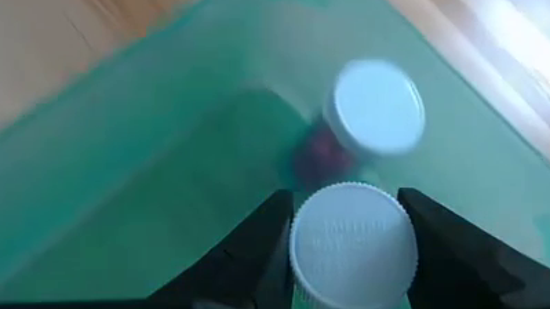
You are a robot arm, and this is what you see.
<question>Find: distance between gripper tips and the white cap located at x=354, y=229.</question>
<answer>20 millimeters</answer>
